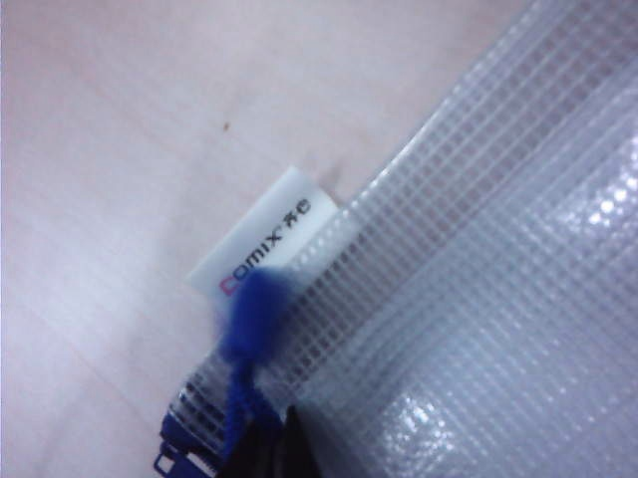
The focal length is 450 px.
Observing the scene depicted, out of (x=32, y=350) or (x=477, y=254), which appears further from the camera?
(x=32, y=350)

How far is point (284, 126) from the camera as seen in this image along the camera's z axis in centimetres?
11.0

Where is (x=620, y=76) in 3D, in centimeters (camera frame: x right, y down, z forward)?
(5.5, -3.0, 8.5)

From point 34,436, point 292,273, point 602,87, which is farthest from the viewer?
point 34,436

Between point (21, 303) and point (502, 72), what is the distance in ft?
0.495

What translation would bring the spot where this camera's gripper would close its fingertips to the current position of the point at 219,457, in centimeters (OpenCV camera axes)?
(-1.7, 1.7, 1.6)

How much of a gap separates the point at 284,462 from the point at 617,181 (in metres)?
0.080

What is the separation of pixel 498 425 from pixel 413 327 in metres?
0.026

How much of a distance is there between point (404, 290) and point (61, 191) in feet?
0.351

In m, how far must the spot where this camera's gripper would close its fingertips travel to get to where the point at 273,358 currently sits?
0.016

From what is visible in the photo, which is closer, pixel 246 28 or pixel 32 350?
pixel 246 28

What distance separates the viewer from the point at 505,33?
0.298 feet

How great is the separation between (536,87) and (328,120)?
4.4 cm

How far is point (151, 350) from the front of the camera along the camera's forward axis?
0.124m

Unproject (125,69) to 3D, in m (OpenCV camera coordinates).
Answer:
(-0.056, -0.047, 0.128)

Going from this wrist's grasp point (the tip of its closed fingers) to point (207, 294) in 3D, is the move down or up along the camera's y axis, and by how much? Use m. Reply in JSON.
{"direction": "up", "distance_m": 0.023}

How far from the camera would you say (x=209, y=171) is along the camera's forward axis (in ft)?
0.385

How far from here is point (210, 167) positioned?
0.117 m

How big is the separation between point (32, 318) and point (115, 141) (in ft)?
0.203

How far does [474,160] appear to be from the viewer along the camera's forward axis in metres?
0.093

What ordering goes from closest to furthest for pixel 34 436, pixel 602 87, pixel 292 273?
pixel 602 87
pixel 292 273
pixel 34 436

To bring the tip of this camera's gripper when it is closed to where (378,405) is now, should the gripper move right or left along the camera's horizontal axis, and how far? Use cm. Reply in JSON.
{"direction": "right", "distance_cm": 2.1}

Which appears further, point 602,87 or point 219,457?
point 219,457

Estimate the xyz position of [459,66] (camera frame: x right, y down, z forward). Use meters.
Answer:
(0.028, -0.036, 0.094)

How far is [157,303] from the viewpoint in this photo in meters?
0.123

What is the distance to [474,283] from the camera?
94 millimetres

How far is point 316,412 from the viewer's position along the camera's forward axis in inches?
4.19
